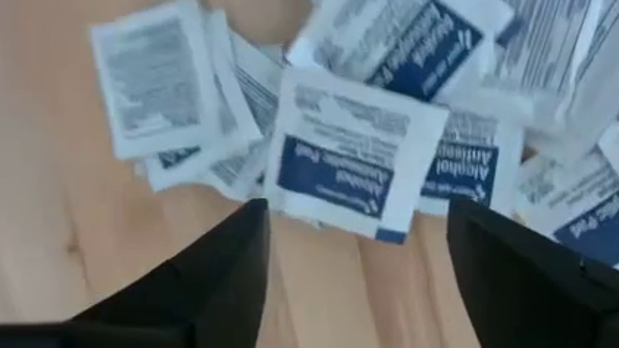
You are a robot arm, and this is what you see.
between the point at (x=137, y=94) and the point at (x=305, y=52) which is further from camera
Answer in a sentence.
Of the pair the point at (x=137, y=94) and the point at (x=305, y=52), the one farther out is the point at (x=137, y=94).

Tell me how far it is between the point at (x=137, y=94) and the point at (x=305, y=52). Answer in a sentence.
The 3D distance between the point at (x=137, y=94) and the point at (x=305, y=52) comes to 0.067 m.

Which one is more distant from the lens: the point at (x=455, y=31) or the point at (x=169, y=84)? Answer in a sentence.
Of the point at (x=455, y=31) and the point at (x=169, y=84), the one with the larger depth is the point at (x=169, y=84).

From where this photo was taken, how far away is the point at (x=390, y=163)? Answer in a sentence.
The point at (x=390, y=163) sits 0.148 m from the camera.

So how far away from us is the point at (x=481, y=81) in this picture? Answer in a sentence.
From the lens, the point at (x=481, y=81) is about 0.138 m away.

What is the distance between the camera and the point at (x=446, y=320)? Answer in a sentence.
From where the picture was taken, the point at (x=446, y=320) is about 0.173 m away.

